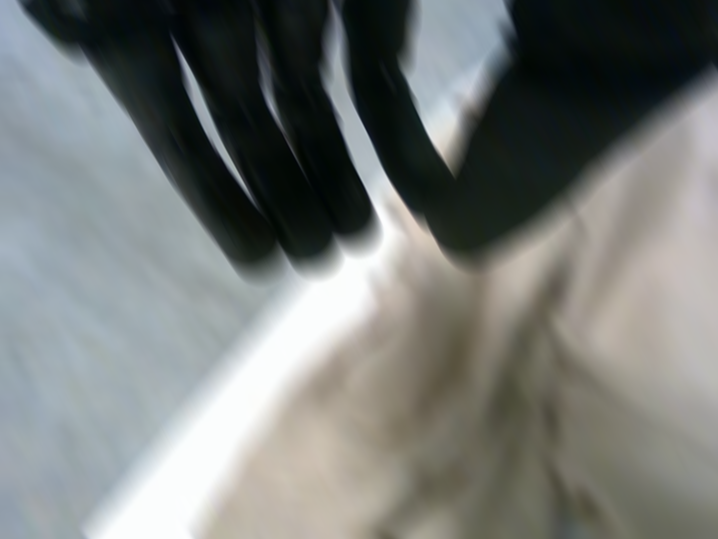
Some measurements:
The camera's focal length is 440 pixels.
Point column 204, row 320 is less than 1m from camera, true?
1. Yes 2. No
1.
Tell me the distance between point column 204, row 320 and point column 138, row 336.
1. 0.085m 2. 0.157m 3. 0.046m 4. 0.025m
1.
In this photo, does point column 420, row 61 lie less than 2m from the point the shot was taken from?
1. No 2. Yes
2.
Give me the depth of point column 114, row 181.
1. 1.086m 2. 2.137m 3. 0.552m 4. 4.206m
3.
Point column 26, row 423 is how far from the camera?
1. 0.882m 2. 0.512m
2.
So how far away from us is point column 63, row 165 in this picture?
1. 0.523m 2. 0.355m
1.
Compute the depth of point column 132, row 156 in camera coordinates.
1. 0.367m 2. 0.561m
2.
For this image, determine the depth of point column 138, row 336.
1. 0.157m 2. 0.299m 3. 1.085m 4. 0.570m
4.
